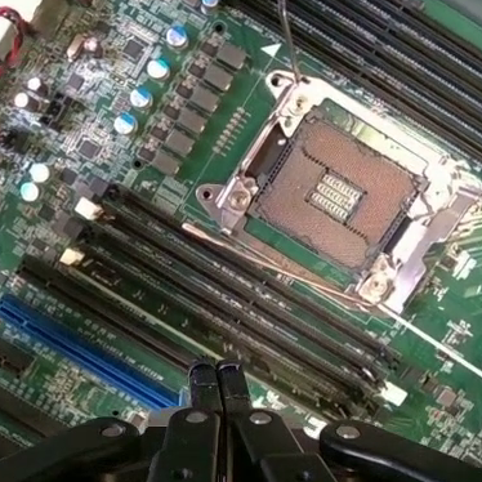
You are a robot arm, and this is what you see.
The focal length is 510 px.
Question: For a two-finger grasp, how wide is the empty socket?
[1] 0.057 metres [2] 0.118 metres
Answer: 1

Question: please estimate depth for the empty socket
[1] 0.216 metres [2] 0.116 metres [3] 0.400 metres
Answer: 1

